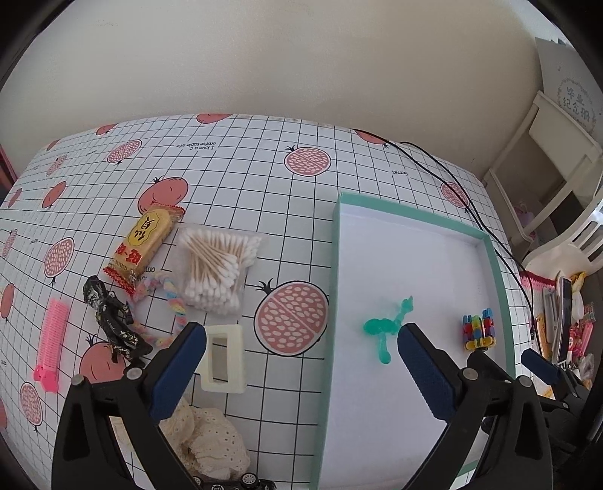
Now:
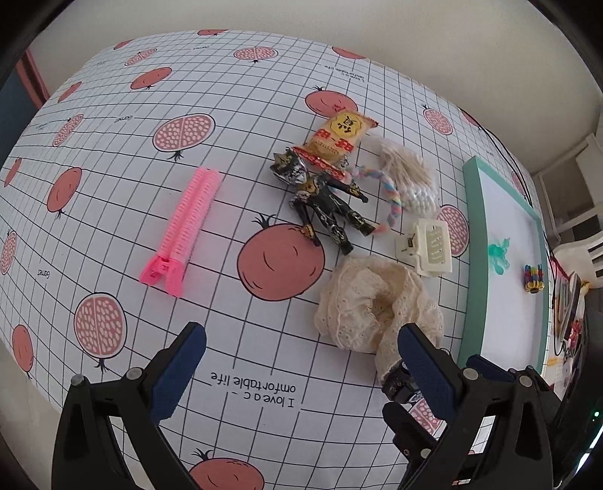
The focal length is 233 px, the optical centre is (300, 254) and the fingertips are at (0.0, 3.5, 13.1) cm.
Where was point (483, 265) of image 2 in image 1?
[328, 366]
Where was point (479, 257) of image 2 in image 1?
[329, 351]
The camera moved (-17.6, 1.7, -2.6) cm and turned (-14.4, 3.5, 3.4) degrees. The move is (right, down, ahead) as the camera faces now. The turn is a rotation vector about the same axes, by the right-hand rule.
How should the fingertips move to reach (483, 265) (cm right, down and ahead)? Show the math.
Same point in image 1: (328, 366)
Lens distortion: too large to triangulate
Depth by eye ≈ 21.9 cm
Right of the camera ≈ 22.4 cm
Down from the camera ≈ 1.3 cm
Offset = (right, down, depth) - fingertips = (22.4, 1.3, 21.9) - (0.0, 3.5, 13.1) = (22.4, -2.2, 8.8) cm
Would the fingertips close on that exact spot? no
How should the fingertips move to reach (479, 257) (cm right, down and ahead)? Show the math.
Same point in image 1: (329, 351)
Lens distortion: too large to triangulate
Depth by eye ≈ 22.7 cm
Right of the camera ≈ 22.5 cm
Down from the camera ≈ 0.3 cm
Offset = (right, down, depth) - fingertips = (22.5, 0.3, 22.7) - (0.0, 3.5, 13.1) = (22.5, -3.2, 9.6) cm
Would the fingertips close on that exact spot? no
